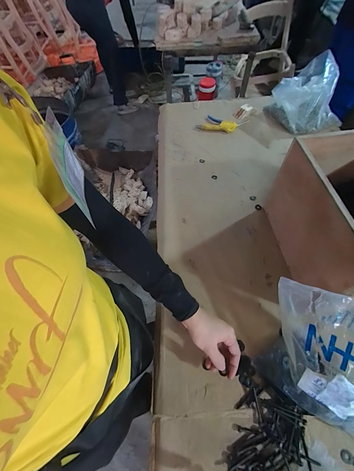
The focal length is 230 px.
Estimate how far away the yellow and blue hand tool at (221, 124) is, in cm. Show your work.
Edges: (195, 127), (248, 120)
Actual size across the view: about 20.4 cm
Size in pixels = sqrt((248 - 195)^2 + (127 - 120)^2) = 53 px
Depth = focal length * actual size / size in pixels = 230 * 20.4 / 53 = 88.5 cm
